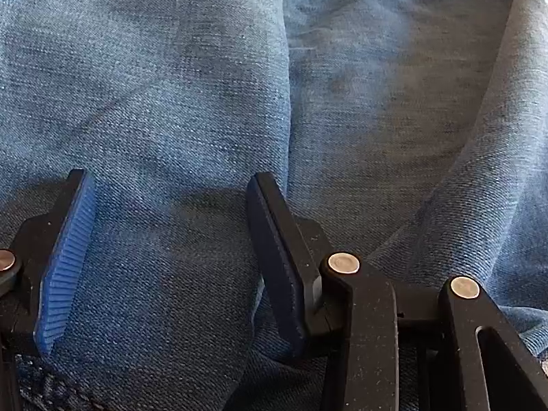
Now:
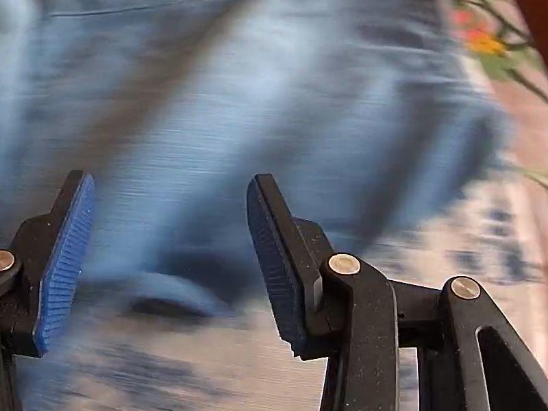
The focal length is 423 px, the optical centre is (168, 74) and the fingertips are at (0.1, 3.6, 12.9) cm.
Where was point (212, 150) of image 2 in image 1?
[539, 140]
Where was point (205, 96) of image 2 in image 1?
[534, 72]
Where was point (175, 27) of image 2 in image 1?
out of view
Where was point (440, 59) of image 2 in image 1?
out of view
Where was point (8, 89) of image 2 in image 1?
[273, 34]
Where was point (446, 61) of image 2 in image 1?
out of view
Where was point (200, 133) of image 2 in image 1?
[540, 119]
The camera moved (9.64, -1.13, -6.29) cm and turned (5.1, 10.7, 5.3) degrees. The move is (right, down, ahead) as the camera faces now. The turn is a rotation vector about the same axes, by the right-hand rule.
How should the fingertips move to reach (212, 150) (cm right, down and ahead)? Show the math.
Same point in image 1: (539, 140)
Lens distortion: too large to triangulate
Depth ≈ 19.5 cm
Right of the camera = (x − centre x) × depth / focal length = (212 − 168) × 19.5 / 423 = 2.0 cm
Down from the camera = (y − centre y) × depth / focal length = (150 − 74) × 19.5 / 423 = 3.5 cm
From the fingertips = (right, down, depth) − fingertips = (2.0, 3.5, 19.5) − (0.1, 3.6, 12.9) = (1.9, -0.1, 6.6) cm
Is that point where the fingertips would close? no
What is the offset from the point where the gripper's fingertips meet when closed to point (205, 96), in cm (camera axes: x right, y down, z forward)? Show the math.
Same point in image 1: (534, 72)
Lens distortion: too large to triangulate
Depth ≈ 19.9 cm
Right of the camera = (x − centre x) × depth / focal length = (205 − 168) × 19.9 / 423 = 1.7 cm
Down from the camera = (y − centre y) × depth / focal length = (96 − 74) × 19.9 / 423 = 1.0 cm
From the fingertips = (right, down, depth) − fingertips = (1.7, 1.0, 19.9) − (0.1, 3.6, 12.9) = (1.6, -2.6, 7.0) cm
Is that point where the fingertips would close? no
